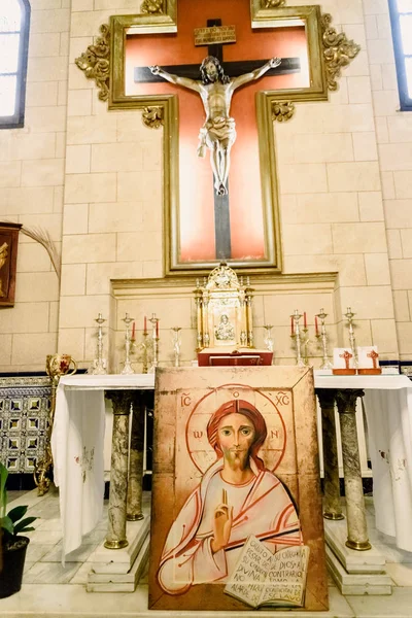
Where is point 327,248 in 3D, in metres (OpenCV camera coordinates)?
(1.32, -0.66, 4.69)

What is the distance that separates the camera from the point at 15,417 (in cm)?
464

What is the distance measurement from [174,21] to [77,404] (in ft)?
16.3

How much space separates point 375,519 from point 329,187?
3.39 meters

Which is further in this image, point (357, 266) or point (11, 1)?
point (11, 1)

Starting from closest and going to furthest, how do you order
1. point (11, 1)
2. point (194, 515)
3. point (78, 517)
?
point (194, 515)
point (78, 517)
point (11, 1)

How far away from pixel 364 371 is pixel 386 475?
75 centimetres

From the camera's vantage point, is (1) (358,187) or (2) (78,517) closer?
(2) (78,517)

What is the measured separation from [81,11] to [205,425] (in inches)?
223

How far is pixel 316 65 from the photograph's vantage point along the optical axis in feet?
16.8

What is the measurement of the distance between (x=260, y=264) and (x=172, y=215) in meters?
1.13

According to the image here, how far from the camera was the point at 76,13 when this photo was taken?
541 cm

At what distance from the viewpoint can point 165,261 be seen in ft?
15.5

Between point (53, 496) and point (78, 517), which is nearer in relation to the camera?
point (78, 517)

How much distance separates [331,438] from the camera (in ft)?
10.3

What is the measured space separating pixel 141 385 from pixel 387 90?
16.5 ft

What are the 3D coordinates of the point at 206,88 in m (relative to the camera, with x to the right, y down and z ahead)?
(0.01, -2.56, 4.97)

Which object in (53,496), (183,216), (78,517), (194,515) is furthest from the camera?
(183,216)

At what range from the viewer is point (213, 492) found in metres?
2.01

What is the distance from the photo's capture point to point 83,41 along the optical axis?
5340 millimetres

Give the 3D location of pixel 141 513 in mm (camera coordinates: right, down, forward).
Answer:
(-445, 1414, 2965)

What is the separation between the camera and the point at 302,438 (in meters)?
2.06

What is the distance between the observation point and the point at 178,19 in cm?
536
